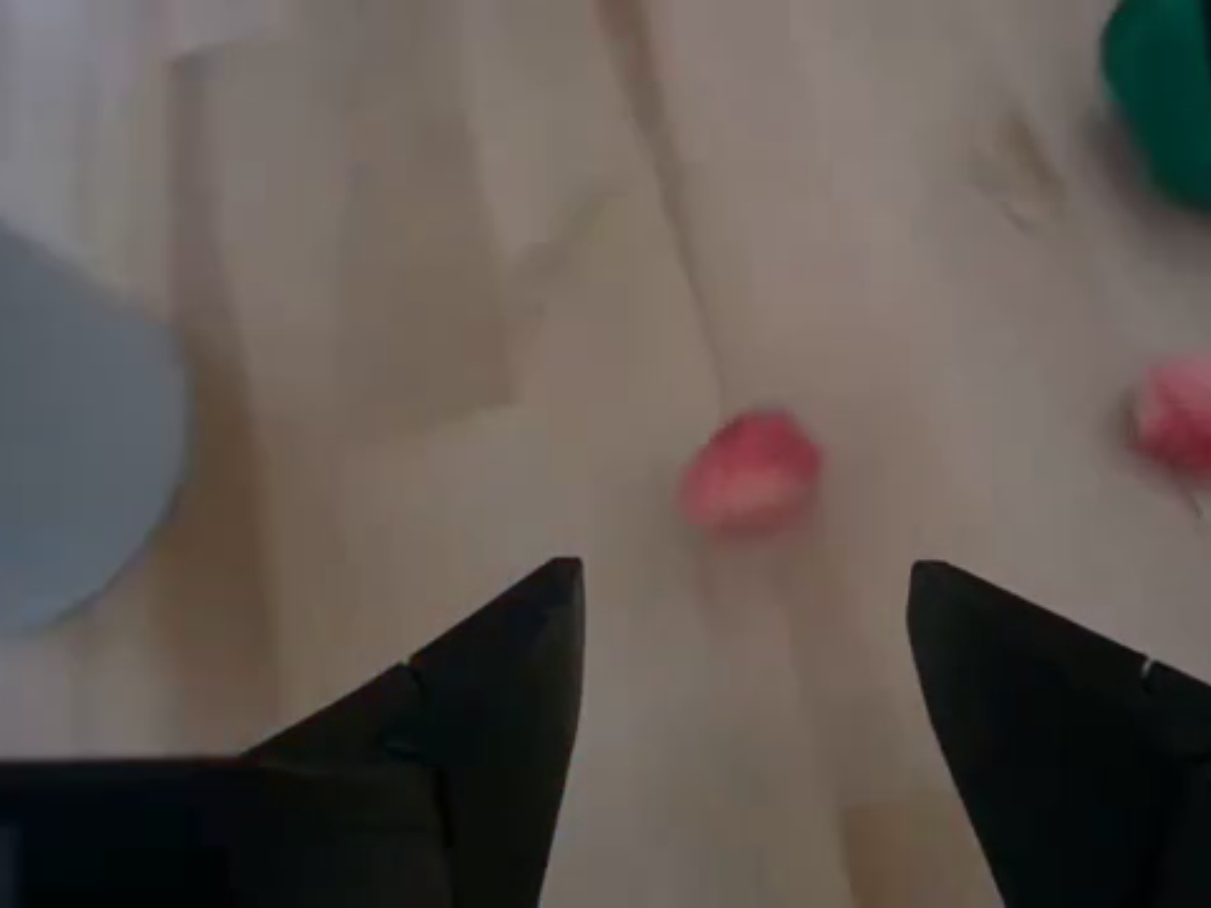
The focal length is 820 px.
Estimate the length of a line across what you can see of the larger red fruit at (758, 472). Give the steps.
Physical size ≈ 3.1 cm
Endpoints: (704, 527), (802, 429)
Size in pixels = √((802 - 704)² + (527 - 429)²) = 139 px
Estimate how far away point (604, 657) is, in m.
0.18
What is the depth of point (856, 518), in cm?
17.8
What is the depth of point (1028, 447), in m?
0.18
